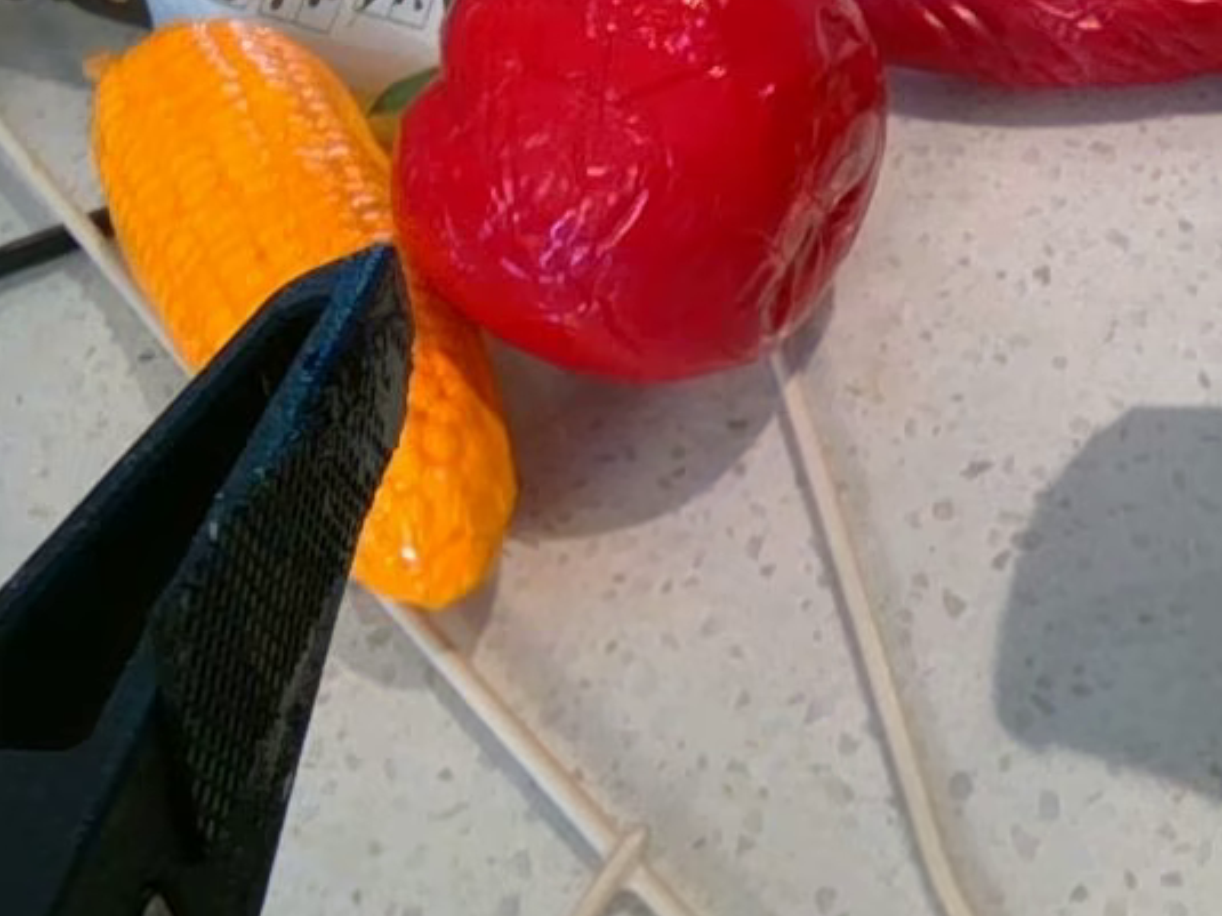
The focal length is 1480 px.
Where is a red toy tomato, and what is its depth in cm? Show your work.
Position in the image: (642, 131)
Edges: (444, 50), (854, 229)
Size in the image = √((854 - 444)² + (229 - 50)²) = 447 px
Real size ≈ 6.9 cm
Depth = focal length · real size / size in the image = 1480 · 6.9 / 447 = 22.8 cm
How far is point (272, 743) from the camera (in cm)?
9.6
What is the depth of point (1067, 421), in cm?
25.9
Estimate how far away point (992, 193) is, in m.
0.292
